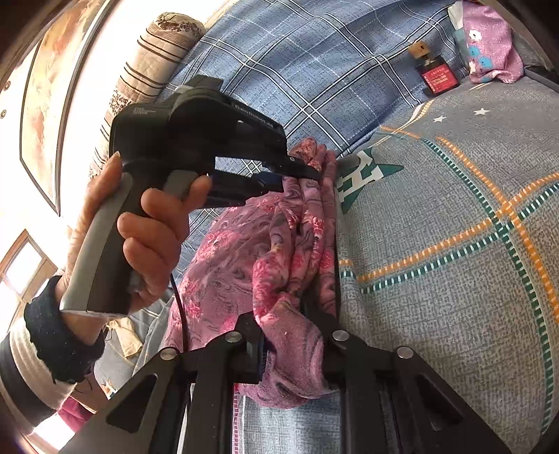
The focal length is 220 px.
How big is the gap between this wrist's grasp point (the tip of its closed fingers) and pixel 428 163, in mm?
158

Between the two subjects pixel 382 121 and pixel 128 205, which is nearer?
pixel 128 205

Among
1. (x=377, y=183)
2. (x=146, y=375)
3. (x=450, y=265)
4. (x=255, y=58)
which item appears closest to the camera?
(x=146, y=375)

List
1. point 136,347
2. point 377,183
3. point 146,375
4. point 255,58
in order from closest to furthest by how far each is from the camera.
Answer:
1. point 146,375
2. point 377,183
3. point 255,58
4. point 136,347

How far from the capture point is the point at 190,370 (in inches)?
2.59

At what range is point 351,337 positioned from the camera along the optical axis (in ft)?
0.26

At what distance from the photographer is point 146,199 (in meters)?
0.10

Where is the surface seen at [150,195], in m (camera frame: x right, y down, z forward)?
(-0.076, -0.024, 0.105)

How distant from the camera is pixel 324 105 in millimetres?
316

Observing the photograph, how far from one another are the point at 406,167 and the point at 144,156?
21.1cm

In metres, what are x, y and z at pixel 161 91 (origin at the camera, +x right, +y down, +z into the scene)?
(-0.305, -0.367, 0.380)

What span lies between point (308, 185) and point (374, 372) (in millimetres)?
150

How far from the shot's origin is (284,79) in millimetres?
309

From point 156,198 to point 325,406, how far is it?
156 millimetres

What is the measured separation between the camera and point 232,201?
174 mm

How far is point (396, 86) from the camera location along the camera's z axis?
264 mm

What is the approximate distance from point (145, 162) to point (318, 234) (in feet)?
0.42

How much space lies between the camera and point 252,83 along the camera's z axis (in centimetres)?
32.8

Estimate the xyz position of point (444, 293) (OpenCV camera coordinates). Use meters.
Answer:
(0.085, 0.029, 0.088)

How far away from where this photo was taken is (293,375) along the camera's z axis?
0.08 meters

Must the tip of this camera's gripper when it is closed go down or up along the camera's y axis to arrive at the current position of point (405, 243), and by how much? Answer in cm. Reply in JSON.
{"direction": "up", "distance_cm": 3.3}

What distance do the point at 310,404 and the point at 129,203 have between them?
165mm

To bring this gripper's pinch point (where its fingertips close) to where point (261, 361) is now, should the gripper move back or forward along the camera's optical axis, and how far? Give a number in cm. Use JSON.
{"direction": "back", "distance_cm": 5.4}

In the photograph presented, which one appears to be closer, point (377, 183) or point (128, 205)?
point (128, 205)

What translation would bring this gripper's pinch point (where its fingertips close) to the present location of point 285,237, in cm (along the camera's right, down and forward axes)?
(0.0, -3.7, 0.5)

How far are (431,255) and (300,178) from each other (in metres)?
0.13
